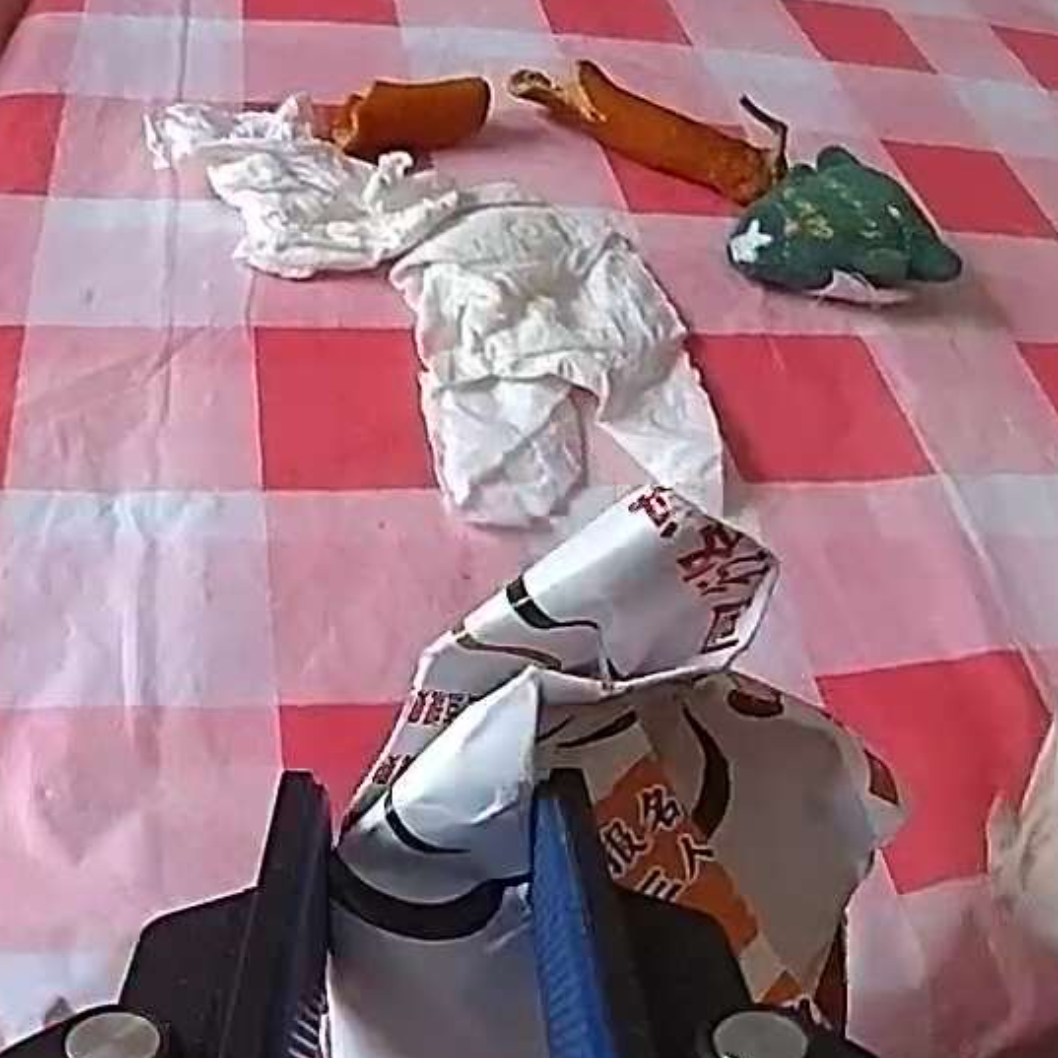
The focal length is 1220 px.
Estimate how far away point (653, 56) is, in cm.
41.7
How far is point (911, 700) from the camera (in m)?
0.243
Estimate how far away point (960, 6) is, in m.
0.494
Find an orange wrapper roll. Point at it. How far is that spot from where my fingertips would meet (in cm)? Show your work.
Where the fingertips would meet: pixel (414, 821), depth ≈ 13.1 cm
Orange wrapper roll: pixel (418, 117), depth ≈ 34.7 cm
Ahead = object depth − fingertip depth = 34.7 − 13.1 = 21.6 cm
Right of the fingertips ≈ 0.1 cm
Down from the fingertips ≈ -14.9 cm
Distance = √(ahead² + right² + down²) = √(21.6² + 0.1² + (-14.9)²) = 26.2 cm
